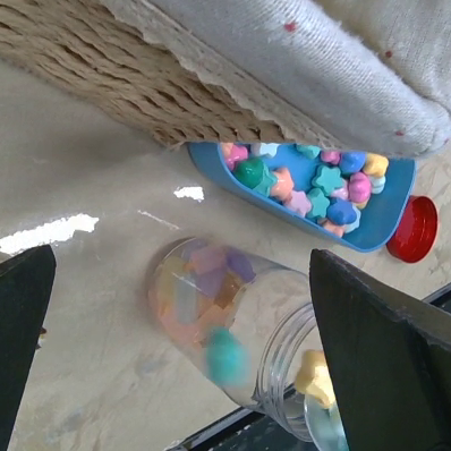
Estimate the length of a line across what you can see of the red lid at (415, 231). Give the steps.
Actual size ≈ 6.5 cm
Edges: (402, 260), (431, 200)
Size in the image = √((431 − 402)² + (260 − 200)²) = 67 px
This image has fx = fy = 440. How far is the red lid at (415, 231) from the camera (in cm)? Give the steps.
Distance = focal length × actual size ÷ size in the image = 440 × 6.5 ÷ 67 = 42.7 cm
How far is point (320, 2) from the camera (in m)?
0.168
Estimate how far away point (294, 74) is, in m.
0.104
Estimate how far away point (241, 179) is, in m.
0.282
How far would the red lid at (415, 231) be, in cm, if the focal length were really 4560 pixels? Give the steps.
Distance = focal length × actual size ÷ size in the image = 4560 × 6.5 ÷ 67 = 442.4 cm
